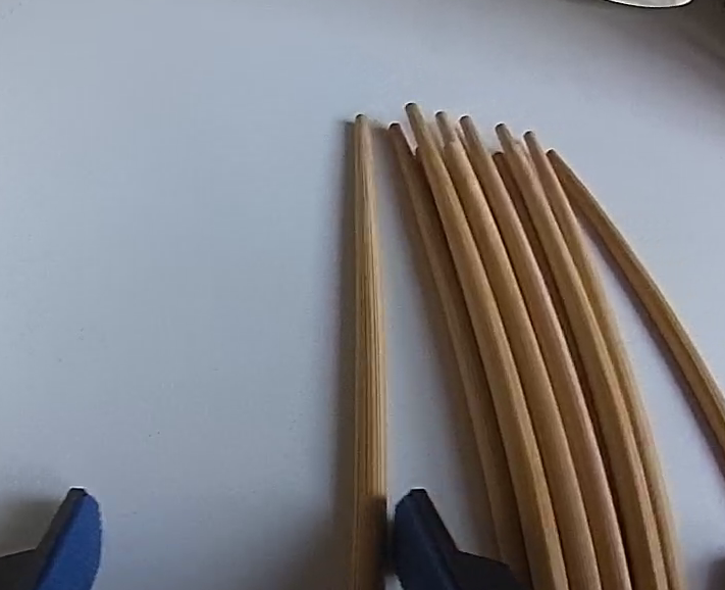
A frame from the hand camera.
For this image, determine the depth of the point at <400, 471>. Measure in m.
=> 0.135 metres
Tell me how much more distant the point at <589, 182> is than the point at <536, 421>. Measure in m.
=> 0.064 metres
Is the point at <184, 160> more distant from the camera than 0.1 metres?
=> yes
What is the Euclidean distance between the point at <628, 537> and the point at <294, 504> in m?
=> 0.079 metres
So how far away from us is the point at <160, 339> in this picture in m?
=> 0.145 metres
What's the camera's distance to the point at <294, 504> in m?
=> 0.127 metres
